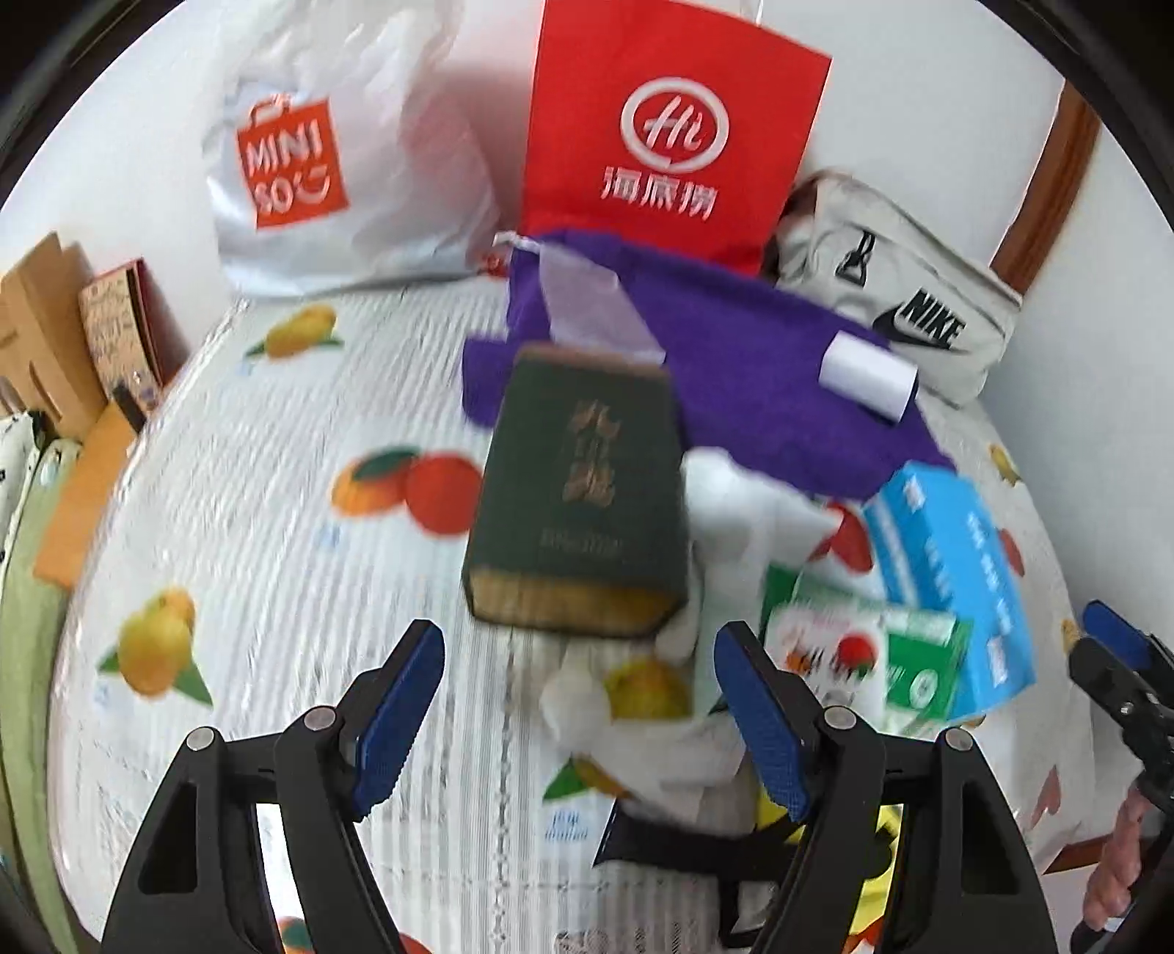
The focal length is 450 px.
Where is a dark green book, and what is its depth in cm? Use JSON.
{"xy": [580, 485], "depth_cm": 16.3}
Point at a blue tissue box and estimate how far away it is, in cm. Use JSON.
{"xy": [954, 573], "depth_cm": 18.3}
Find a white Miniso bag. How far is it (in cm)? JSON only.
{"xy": [331, 162], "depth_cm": 19.1}
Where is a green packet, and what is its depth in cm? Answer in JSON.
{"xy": [866, 661], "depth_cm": 16.5}
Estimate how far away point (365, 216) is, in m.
0.24
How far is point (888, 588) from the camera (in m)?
0.23
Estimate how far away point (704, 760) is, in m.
0.16
